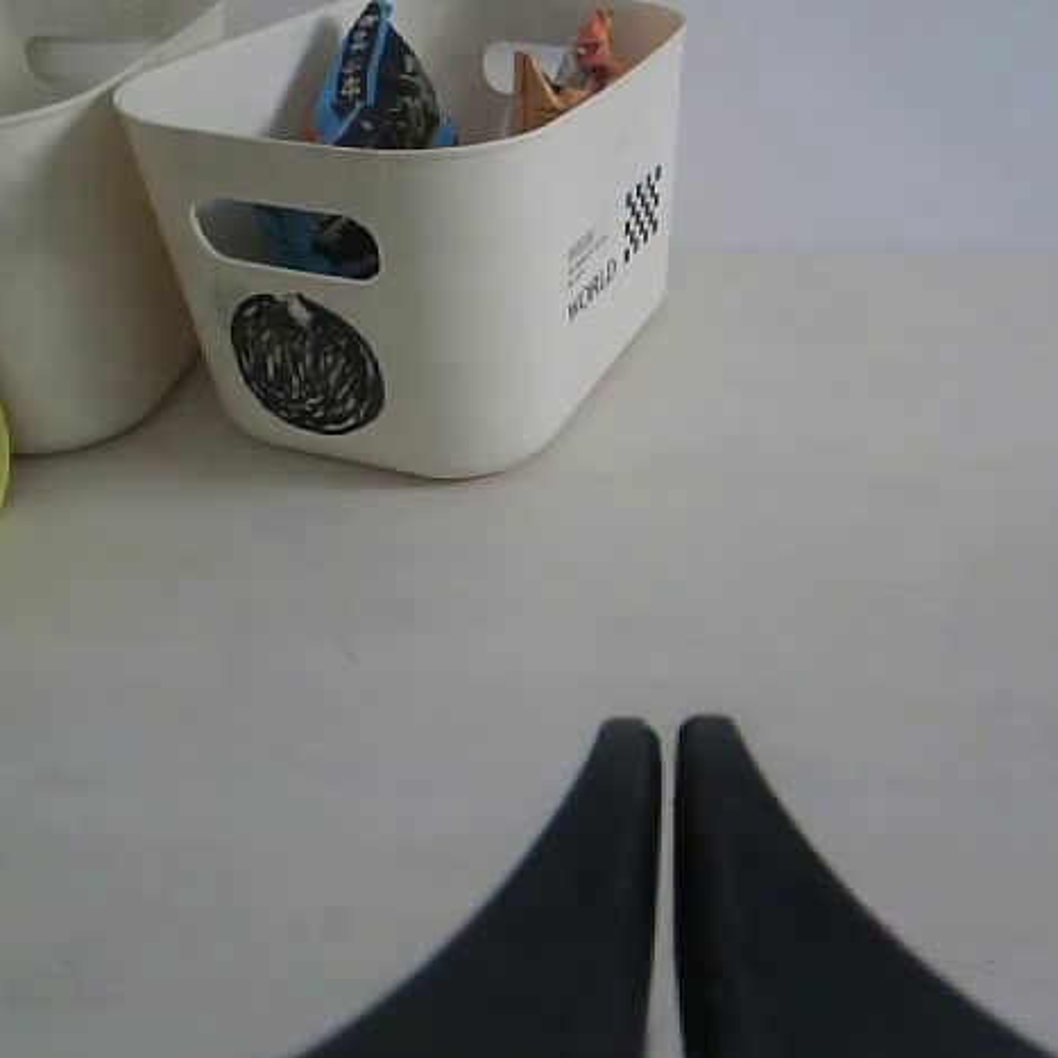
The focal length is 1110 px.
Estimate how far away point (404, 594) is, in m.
0.409
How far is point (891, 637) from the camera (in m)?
0.391
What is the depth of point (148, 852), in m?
0.319
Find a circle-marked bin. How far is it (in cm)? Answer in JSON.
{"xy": [442, 368], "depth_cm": 42.8}
